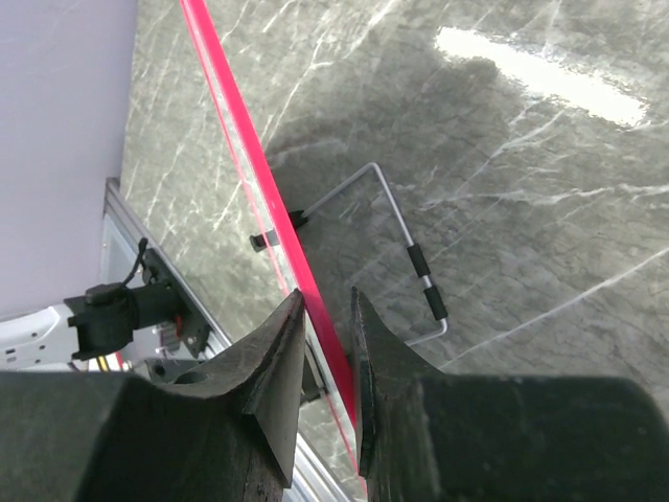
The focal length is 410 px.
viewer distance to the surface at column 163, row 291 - 0.610 m
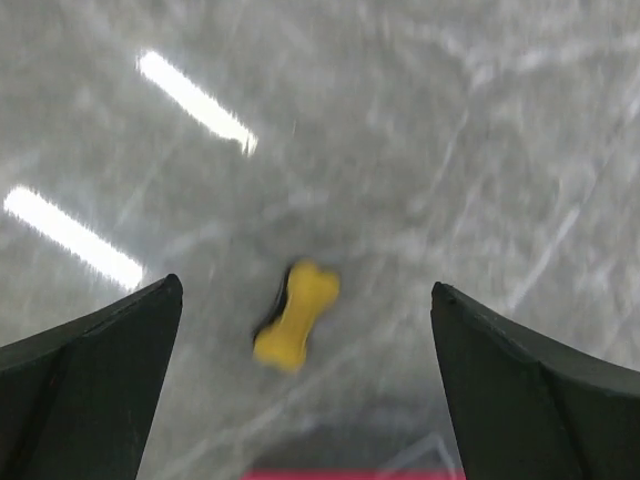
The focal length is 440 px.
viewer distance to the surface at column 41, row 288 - 0.277 m
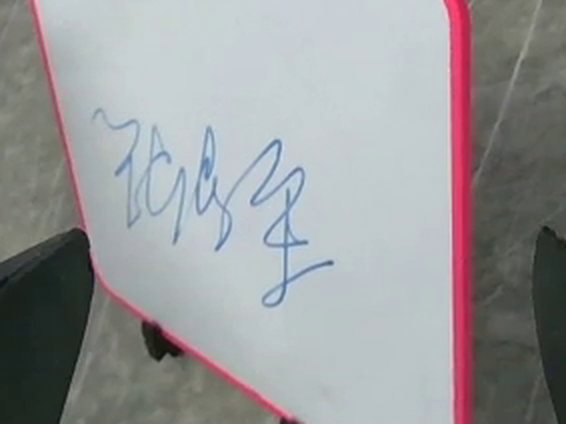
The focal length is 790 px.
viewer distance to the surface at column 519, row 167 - 0.435 m
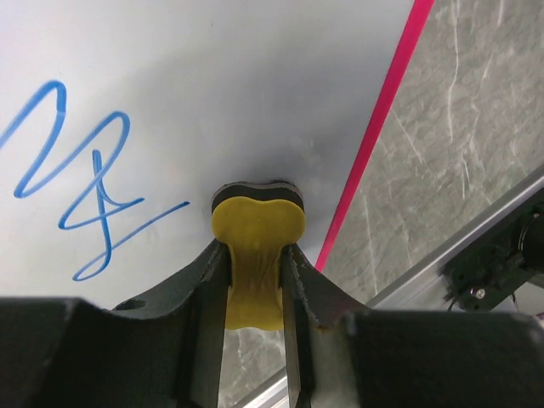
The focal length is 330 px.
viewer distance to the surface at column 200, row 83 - 0.118 m
